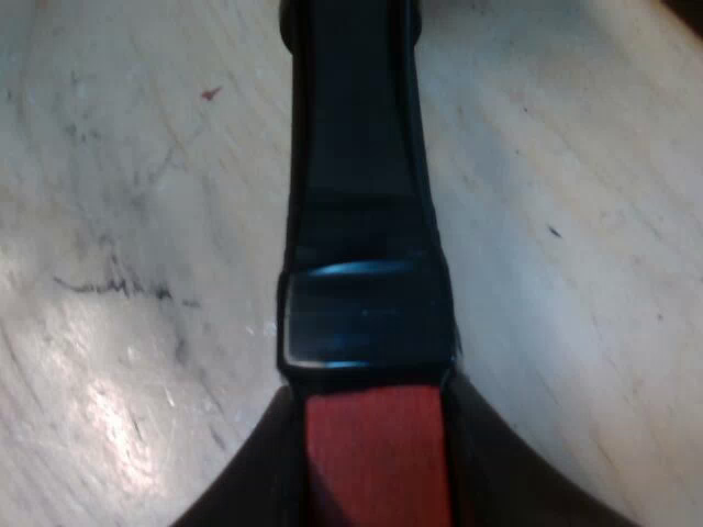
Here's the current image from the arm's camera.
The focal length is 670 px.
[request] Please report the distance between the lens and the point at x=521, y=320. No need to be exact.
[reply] 173 millimeters
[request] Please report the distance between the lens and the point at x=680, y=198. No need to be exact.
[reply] 183 millimeters
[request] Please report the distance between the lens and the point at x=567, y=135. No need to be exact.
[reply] 189 millimeters
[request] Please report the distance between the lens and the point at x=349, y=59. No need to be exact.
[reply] 108 millimeters
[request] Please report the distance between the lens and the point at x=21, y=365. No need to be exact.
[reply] 173 millimeters
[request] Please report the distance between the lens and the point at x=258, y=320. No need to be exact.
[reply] 175 millimeters
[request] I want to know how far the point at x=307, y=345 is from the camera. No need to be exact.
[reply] 93 millimeters
